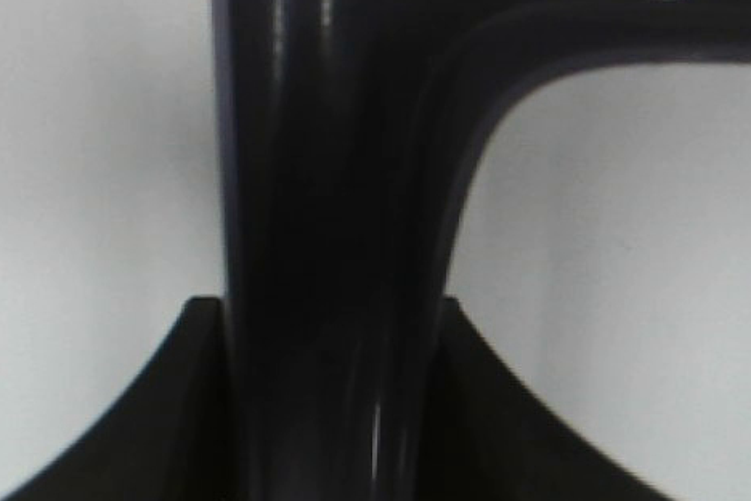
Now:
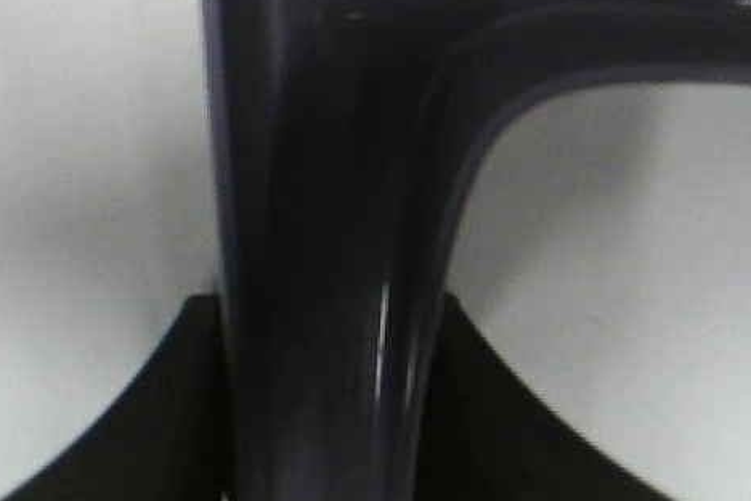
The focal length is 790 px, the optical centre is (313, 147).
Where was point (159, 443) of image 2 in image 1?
on the gripper
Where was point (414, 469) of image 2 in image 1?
on the gripper
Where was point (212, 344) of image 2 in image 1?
on the gripper
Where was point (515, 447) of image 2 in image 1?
on the gripper
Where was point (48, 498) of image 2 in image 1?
on the gripper
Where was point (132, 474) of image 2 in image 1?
on the gripper
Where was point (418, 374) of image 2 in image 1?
on the gripper
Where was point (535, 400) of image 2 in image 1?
on the gripper
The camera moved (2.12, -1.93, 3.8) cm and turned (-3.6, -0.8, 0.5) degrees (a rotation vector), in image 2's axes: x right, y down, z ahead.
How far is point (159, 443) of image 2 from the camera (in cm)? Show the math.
In image 1: it moves with the camera, so can't triangulate
Estimated depth: about 8.0 cm
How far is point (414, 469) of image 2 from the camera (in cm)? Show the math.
In image 1: it moves with the camera, so can't triangulate
Estimated depth: about 11.0 cm
